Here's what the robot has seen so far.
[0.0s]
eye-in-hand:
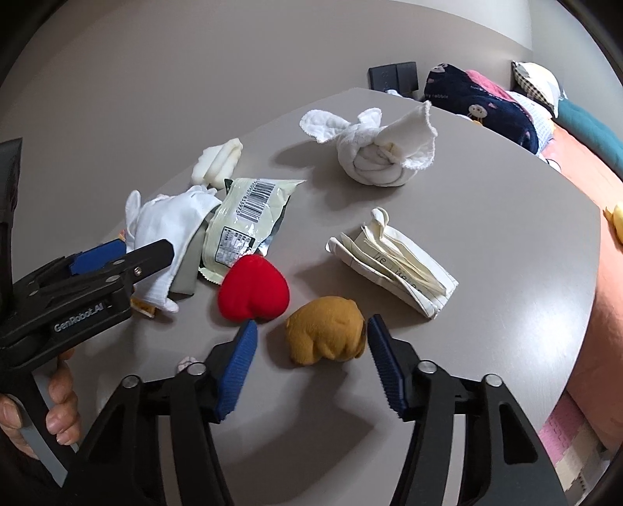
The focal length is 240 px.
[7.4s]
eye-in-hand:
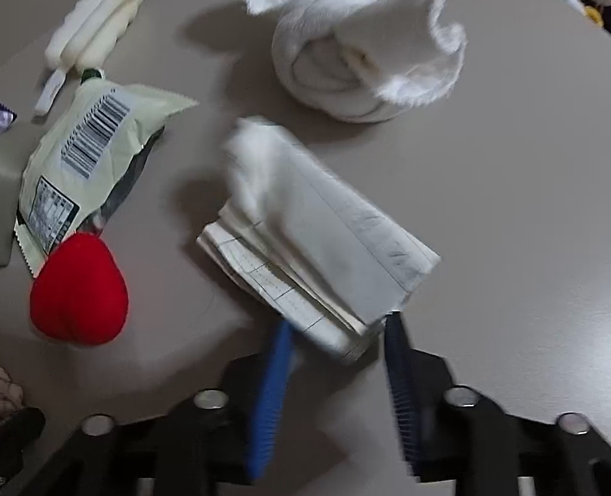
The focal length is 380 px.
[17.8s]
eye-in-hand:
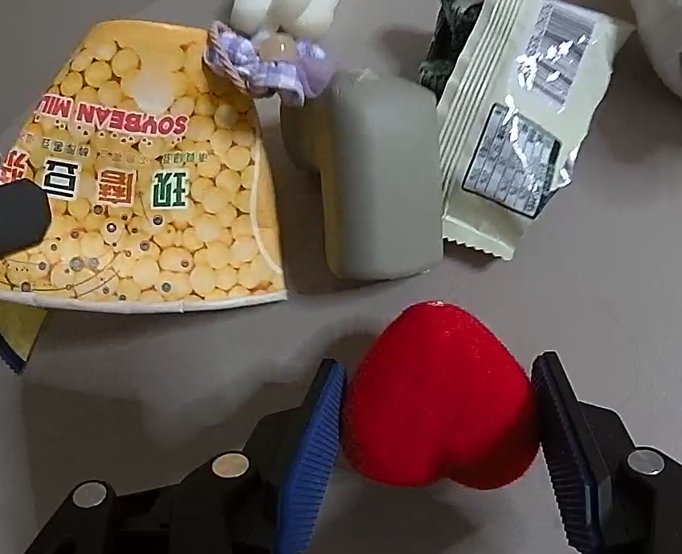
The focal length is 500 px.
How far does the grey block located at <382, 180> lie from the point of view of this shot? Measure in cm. 13.2 cm
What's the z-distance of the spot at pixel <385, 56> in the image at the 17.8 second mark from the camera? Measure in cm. 19.1 cm
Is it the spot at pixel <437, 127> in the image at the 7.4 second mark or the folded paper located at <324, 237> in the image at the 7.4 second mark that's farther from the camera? The spot at pixel <437, 127> in the image at the 7.4 second mark
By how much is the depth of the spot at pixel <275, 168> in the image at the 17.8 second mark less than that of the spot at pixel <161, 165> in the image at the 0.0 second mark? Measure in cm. 10.9 cm
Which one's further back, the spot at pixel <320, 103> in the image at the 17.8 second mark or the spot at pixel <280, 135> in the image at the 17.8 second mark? The spot at pixel <280, 135> in the image at the 17.8 second mark
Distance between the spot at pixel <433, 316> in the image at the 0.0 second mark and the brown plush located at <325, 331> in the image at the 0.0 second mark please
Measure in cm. 6.8 cm
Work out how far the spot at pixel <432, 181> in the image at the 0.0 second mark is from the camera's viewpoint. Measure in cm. 19.4 cm
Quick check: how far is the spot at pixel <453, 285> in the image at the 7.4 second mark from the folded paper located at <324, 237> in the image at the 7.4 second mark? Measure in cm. 5.4 cm
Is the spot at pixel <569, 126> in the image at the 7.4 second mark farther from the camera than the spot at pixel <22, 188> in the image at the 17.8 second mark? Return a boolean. True
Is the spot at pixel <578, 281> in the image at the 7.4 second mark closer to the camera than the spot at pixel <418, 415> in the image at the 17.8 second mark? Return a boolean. False
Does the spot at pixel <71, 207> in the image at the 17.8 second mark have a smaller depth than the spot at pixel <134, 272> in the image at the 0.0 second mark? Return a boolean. False
